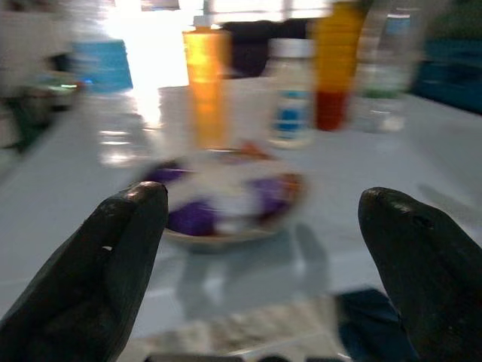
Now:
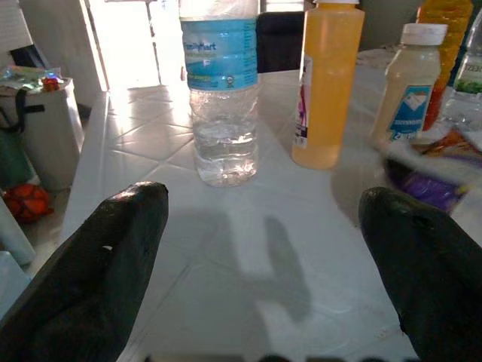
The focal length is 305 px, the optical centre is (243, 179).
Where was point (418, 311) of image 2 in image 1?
on the gripper
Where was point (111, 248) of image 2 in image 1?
on the gripper
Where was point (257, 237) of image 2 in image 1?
hidden
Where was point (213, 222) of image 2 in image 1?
[92, 190]
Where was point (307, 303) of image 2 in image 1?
hidden
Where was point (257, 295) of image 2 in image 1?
hidden
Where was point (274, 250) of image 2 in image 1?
hidden
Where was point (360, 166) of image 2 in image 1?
hidden
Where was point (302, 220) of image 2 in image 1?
hidden
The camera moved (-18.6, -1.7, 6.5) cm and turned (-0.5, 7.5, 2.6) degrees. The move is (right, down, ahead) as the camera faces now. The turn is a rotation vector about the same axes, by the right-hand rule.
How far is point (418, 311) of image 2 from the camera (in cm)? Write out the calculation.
Match in image 1: it moves with the camera, so can't triangulate
Estimated depth ≈ 7.0 cm
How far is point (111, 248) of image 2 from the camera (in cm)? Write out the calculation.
Match in image 1: it moves with the camera, so can't triangulate
Estimated depth ≈ 6.2 cm
